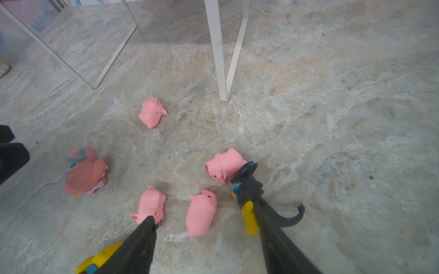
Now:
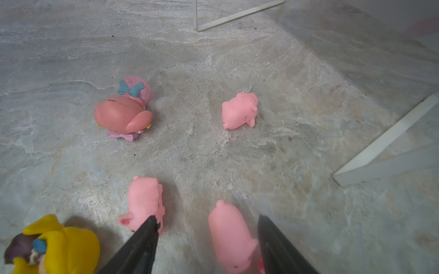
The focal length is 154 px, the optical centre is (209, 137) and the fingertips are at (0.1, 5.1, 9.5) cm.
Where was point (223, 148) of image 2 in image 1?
[160, 139]
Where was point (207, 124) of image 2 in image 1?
[142, 135]
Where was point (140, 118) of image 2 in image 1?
[97, 166]
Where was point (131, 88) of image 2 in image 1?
[77, 156]
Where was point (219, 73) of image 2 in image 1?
[128, 102]
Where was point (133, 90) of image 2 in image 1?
[79, 157]
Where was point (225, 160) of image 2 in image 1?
[165, 143]
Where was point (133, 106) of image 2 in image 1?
[87, 164]
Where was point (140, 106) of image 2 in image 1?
[91, 161]
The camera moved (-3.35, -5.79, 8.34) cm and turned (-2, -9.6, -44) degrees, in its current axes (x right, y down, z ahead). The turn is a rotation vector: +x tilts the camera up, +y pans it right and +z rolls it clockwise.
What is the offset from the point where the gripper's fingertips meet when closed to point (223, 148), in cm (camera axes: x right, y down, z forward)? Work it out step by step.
Match in image 1: (160, 139)
Lens distortion: small
With the camera's turn undone = (160, 139) rotated by (2, 9.6, 44) degrees = (199, 110)
Shift in y = 110 - 148 = -38 px
Pixels from centre = 110 - 137 = -27 px
Depth = (focal length * move down - pixels from centre * move ahead) / shift = (154 * (-5.79) - (-27) * 8.34) / (-38) = (-891.66 - (-225.18)) / (-38) = -666.48 / (-38) = 17.5 cm
Right of the camera = (x - centre x) * depth / focal length = (223 - 209) * 17.5 / 154 = 1.6 cm
Down from the camera = (y - centre y) * depth / focal length = (148 - 137) * 17.5 / 154 = 1.2 cm
Offset = (right, down, depth) - fingertips = (1.6, 1.2, 17.5) - (0.1, 5.1, 9.5) = (1.5, -3.9, 8.0) cm
Between the fingers? no
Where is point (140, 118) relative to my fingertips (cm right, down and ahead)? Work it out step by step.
Match in image 1: (97, 166)
Lens distortion: small, but non-square pixels can throw off triangulation
Estimated depth ~ 15.5 cm
Right of the camera = (x - centre x) * depth / focal length = (140 - 209) * 15.5 / 154 = -6.9 cm
Down from the camera = (y - centre y) * depth / focal length = (118 - 137) * 15.5 / 154 = -1.9 cm
Offset = (right, down, depth) - fingertips = (-6.9, -1.9, 15.5) - (0.1, 5.1, 9.5) = (-7.0, -7.0, 6.0) cm
Between the fingers? no
